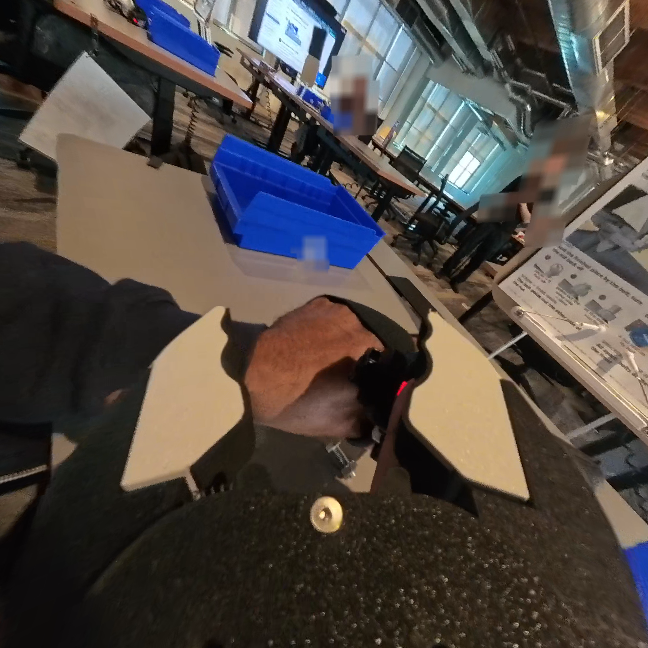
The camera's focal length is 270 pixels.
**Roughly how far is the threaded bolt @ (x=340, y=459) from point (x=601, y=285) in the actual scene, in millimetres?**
411mm

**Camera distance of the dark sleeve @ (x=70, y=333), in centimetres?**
16.1cm

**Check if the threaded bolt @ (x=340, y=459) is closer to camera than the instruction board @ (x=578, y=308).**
Yes

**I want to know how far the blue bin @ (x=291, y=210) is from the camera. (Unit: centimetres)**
41.8cm

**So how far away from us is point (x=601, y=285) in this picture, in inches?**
14.3in

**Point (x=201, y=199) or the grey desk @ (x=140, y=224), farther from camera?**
Point (x=201, y=199)

